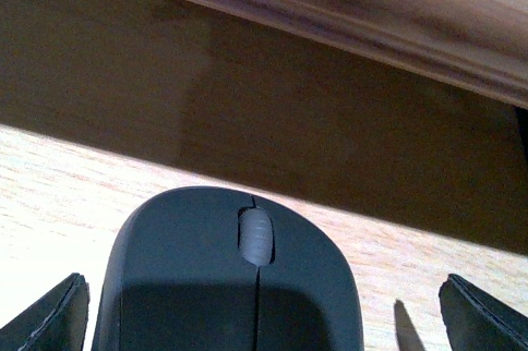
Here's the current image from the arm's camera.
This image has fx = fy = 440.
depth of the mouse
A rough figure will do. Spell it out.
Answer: eighty-three millimetres
